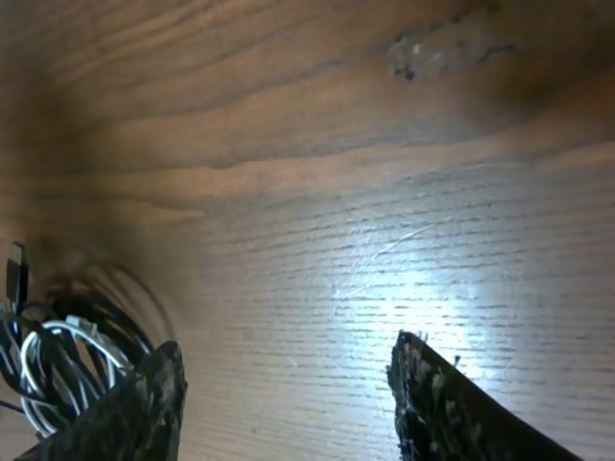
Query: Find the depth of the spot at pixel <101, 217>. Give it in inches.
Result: Looks like 8.8 in.
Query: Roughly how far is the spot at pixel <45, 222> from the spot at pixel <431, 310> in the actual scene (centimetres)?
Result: Best guess: 22.8 cm.
